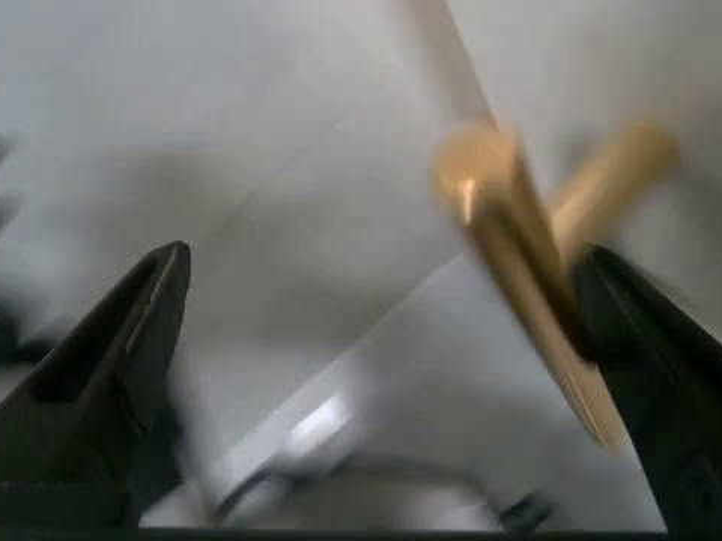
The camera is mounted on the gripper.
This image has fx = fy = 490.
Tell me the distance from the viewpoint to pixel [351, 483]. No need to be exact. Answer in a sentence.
The camera is 60 centimetres from pixel [351, 483].
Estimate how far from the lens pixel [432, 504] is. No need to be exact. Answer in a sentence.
Pixel [432, 504] sits about 55 centimetres away.
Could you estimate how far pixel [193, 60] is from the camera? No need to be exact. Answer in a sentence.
I'd estimate 53 centimetres.
